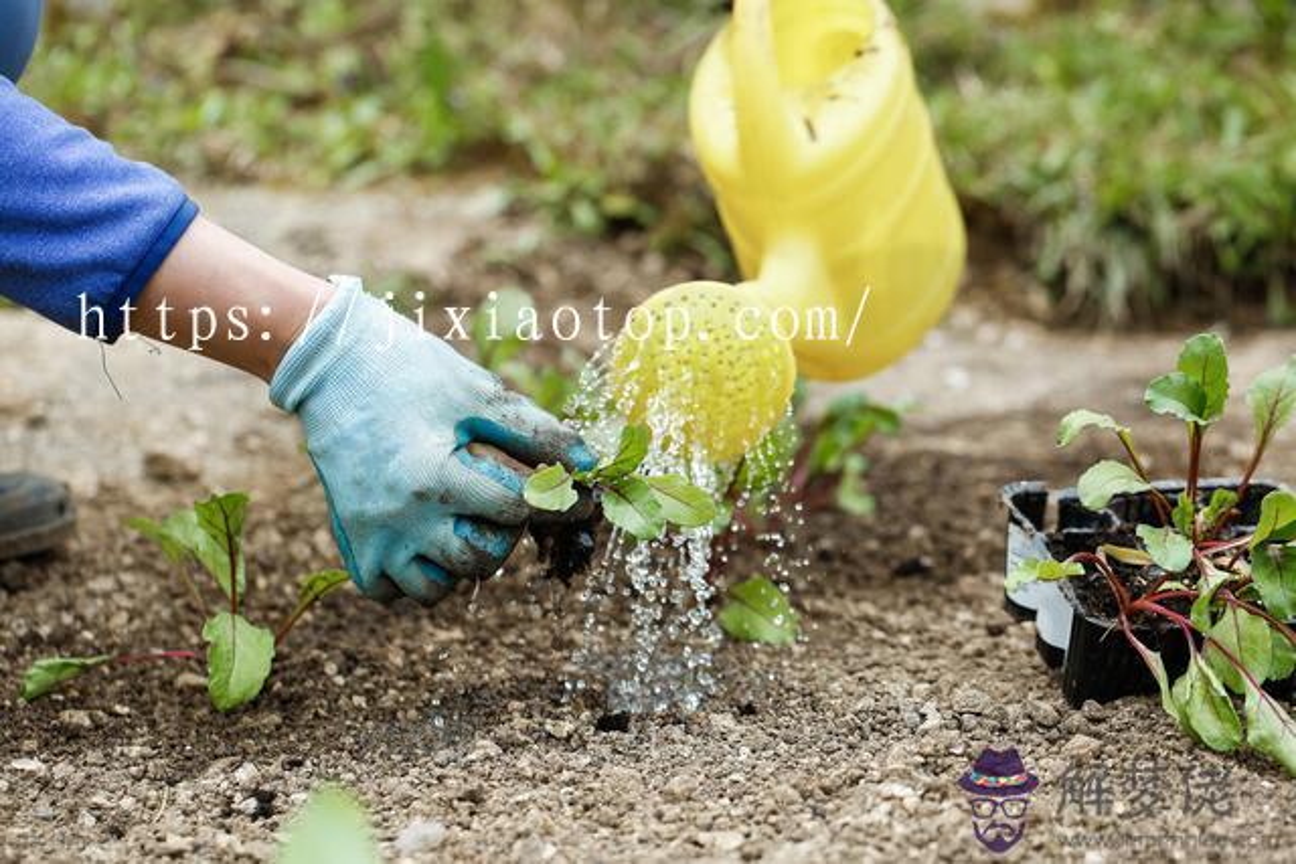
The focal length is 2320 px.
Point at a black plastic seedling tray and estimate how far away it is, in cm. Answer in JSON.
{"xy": [1064, 606], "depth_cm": 118.8}
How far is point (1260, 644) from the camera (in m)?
1.109
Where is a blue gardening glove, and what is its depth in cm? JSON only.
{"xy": [412, 448], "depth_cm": 113.7}
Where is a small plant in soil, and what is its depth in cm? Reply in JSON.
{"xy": [219, 622], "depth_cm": 119.9}
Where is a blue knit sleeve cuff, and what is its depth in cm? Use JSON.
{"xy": [146, 268], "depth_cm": 111.5}
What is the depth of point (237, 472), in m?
1.573
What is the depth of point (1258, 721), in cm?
109.3
